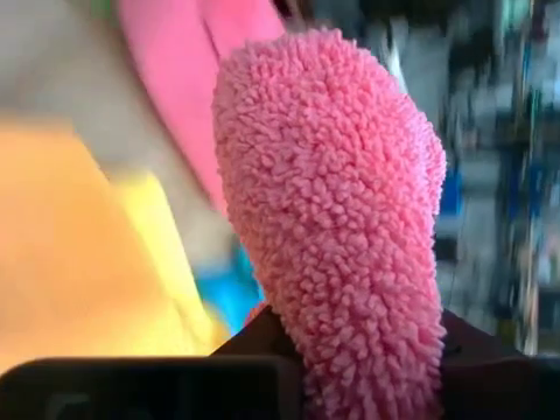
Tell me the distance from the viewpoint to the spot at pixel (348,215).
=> Looks like 0.069 meters.
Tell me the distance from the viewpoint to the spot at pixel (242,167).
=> Looks like 0.079 meters.
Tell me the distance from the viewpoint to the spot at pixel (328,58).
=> Looks like 0.082 meters.
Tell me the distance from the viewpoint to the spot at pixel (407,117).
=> Looks like 0.081 meters.
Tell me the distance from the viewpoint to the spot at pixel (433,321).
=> Looks like 0.063 meters.
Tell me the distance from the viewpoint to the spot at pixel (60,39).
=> Looks like 0.217 meters.
